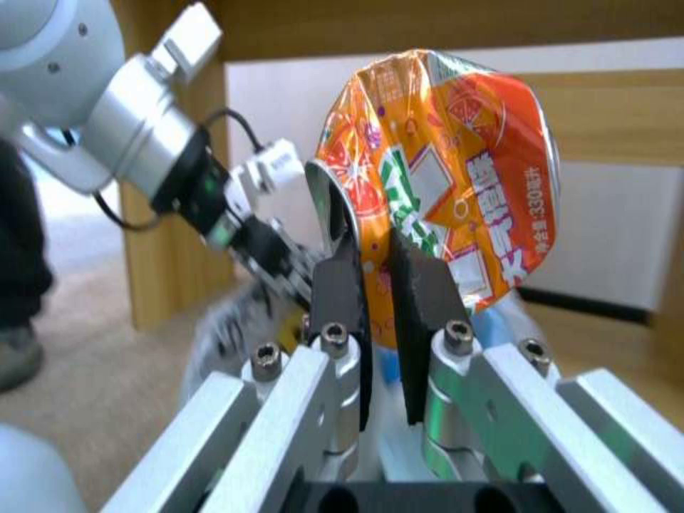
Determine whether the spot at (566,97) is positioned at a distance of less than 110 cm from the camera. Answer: yep
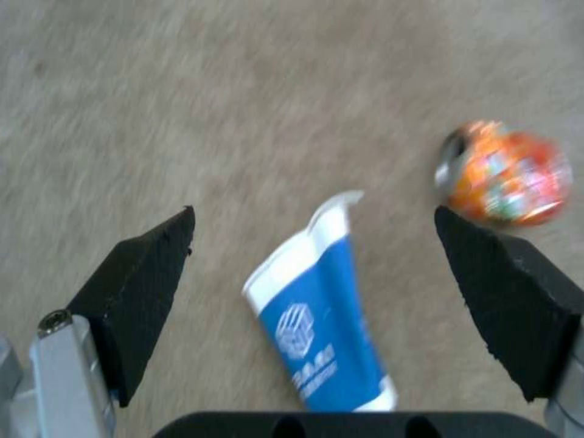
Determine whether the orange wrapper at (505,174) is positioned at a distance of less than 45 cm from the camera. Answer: yep
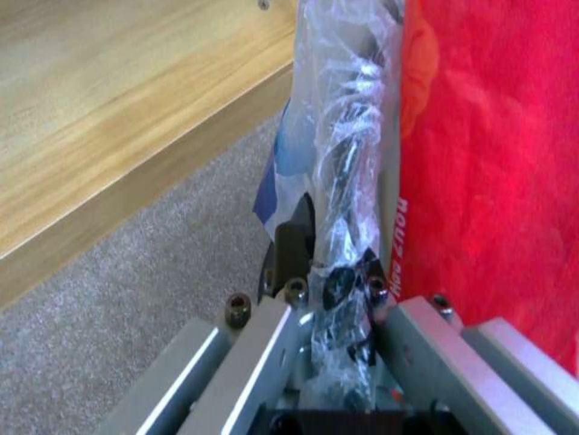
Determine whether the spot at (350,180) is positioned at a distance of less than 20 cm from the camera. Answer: yep
